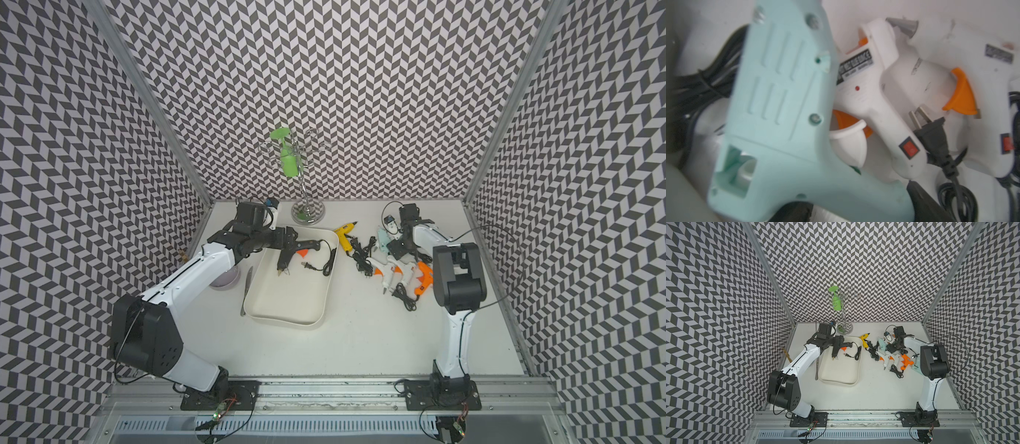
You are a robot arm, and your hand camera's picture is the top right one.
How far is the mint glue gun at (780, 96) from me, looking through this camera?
It's roughly 0.054m from the lens.
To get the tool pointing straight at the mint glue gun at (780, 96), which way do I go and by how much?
Adjust 0.035m left and 0.070m up.
